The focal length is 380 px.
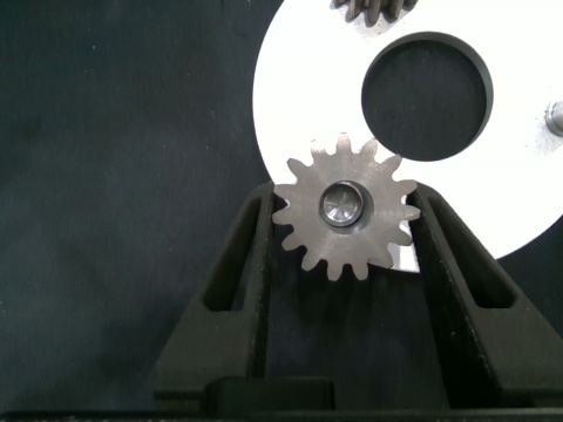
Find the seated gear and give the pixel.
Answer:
(377, 9)

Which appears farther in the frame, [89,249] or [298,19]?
[89,249]

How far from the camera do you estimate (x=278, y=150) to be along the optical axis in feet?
0.50

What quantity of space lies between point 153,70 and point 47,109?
51 mm

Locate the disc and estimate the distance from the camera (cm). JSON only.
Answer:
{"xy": [300, 70], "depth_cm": 15.2}

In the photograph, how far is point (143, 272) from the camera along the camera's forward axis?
169mm

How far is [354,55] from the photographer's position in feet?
0.49

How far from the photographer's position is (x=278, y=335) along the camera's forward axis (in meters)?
0.16

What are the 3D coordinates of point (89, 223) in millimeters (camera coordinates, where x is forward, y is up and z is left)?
(172, -5, 83)

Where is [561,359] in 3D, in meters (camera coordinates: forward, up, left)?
(0.062, -0.026, -0.048)

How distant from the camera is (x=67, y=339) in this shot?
0.17 m

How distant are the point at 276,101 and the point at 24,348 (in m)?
0.16

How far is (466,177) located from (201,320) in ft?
0.38

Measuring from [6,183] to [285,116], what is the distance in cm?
12.9

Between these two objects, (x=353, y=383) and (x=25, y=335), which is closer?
(x=353, y=383)

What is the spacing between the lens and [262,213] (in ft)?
0.33

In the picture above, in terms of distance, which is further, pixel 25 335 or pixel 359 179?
pixel 25 335

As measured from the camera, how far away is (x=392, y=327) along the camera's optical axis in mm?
152

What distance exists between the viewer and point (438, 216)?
0.327ft
